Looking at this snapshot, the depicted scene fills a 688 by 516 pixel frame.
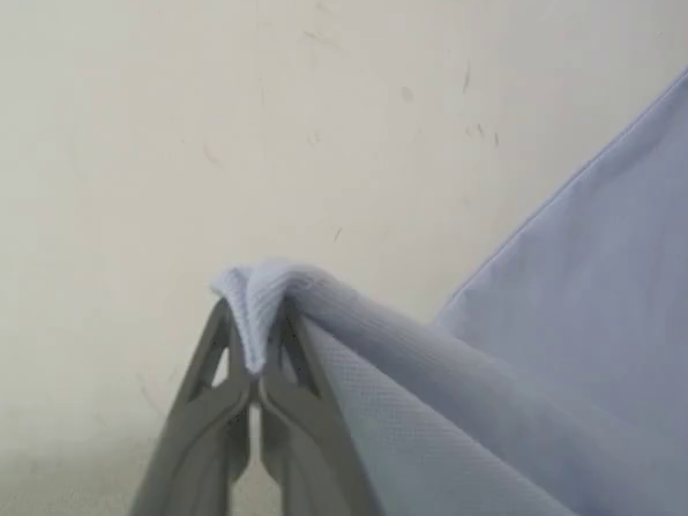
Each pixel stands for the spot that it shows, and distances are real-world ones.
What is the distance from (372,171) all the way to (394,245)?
0.294 feet

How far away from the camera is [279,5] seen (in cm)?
48.2

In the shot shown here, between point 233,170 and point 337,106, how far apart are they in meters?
0.12

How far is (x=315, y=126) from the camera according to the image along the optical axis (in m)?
0.54

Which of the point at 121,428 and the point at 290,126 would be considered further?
the point at 121,428

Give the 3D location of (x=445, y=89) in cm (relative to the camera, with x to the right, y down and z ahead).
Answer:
(9.6, -16.4, 56.0)

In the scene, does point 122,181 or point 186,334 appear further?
point 186,334

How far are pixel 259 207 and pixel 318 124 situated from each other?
9.9cm

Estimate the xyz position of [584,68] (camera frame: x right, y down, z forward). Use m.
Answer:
(0.241, -0.192, 0.595)

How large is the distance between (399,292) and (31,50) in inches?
17.23

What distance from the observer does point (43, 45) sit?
0.44 m

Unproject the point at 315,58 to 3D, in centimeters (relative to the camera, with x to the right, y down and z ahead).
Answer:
(-2.7, -18.2, 51.1)

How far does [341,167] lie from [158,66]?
19.8cm

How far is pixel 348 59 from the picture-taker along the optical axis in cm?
52.0

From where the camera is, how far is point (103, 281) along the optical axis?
1.785ft

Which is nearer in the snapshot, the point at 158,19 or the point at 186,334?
the point at 158,19

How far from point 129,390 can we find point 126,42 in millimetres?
367

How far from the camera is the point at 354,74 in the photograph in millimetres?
527

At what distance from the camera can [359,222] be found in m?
0.59

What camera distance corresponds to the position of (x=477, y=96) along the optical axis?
57.3cm

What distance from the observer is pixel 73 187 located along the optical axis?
1.622 feet

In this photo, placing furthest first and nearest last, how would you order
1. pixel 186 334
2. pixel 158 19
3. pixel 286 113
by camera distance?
pixel 186 334 → pixel 286 113 → pixel 158 19

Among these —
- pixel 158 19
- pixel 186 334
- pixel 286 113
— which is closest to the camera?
pixel 158 19
